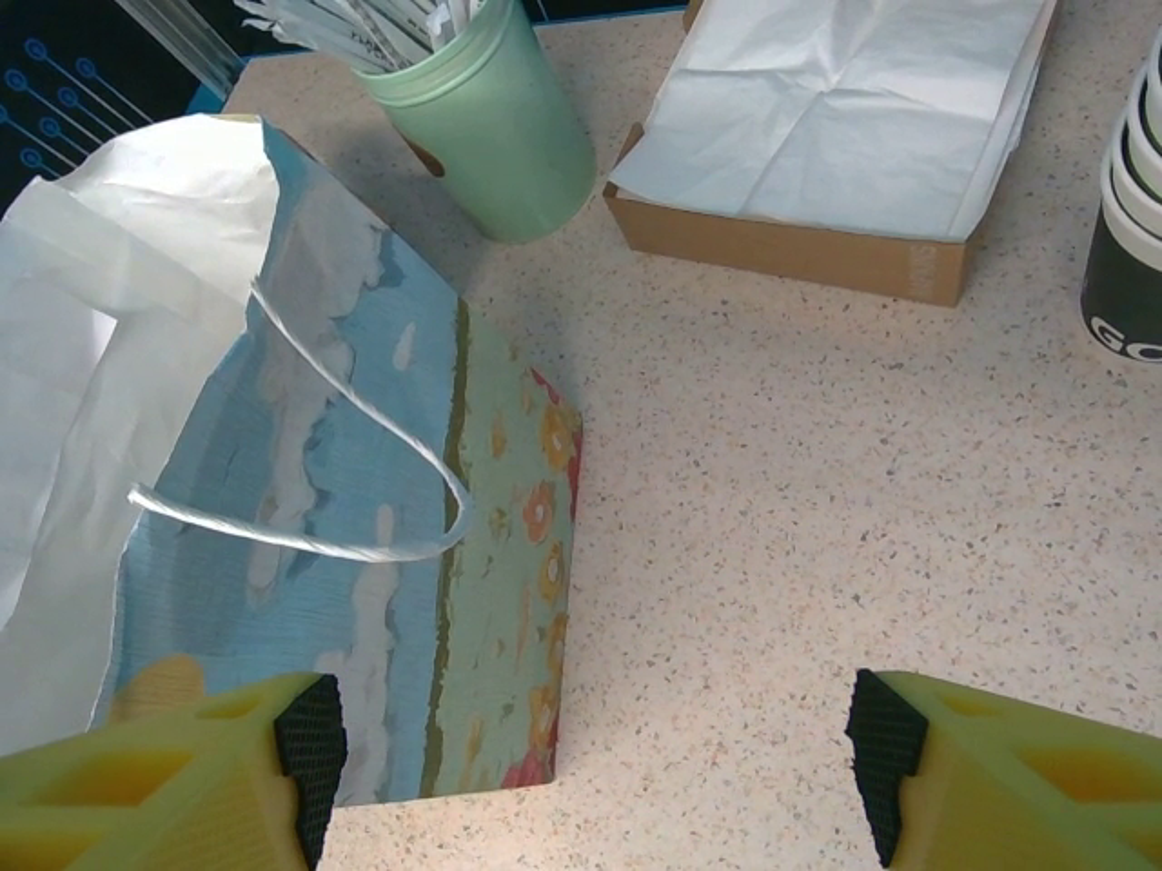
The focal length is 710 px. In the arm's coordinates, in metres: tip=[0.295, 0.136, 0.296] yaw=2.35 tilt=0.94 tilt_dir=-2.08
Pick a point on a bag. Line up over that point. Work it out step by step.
Bag: at (324, 543)
Spot straight below the gripper: (805, 746)
Error right in the picture ~ -0.123 m
Error up in the picture ~ 0.059 m
Picture right, in the arm's axes = (cos(yaw), sin(yaw)) = (cos(2.35), sin(2.35)) = (-0.703, 0.711)
Picture up, in the arm's axes = (-sin(yaw), cos(yaw)) = (-0.711, -0.703)
Move = error right * picture right + error up * picture up = -0.123 * (-0.703, 0.711) + 0.059 * (-0.711, -0.703) = (0.045, -0.129) m
New position = tip + move = (0.295, 0.136) + (0.045, -0.129) = (0.340, 0.007) m
Length of the move = sqrt(0.045**2 + (-0.129)**2) = 0.137 m
Lined up to begin with (within 0.02 m)? 0.137 >= 0.02, so no
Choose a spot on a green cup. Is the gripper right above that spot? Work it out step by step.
Green cup: at (482, 109)
Spot straight below the gripper: (805, 746)
Error right in the picture ~ -0.127 m
Error up in the picture ~ 0.344 m
Picture right, in the arm's axes = (cos(yaw), sin(yaw)) = (cos(2.35), sin(2.35)) = (-0.703, 0.711)
Picture up, in the arm's axes = (-sin(yaw), cos(yaw)) = (-0.711, -0.703)
Move = error right * picture right + error up * picture up = -0.127 * (-0.703, 0.711) + 0.344 * (-0.711, -0.703) = (-0.155, -0.332) m
New position = tip + move = (0.295, 0.136) + (-0.155, -0.332) = (0.140, -0.196) m
Length of the move = sqrt((-0.155)**2 + (-0.332)**2) = 0.366 m
Lined up (within 0.02 m)? 0.366 >= 0.02, so no
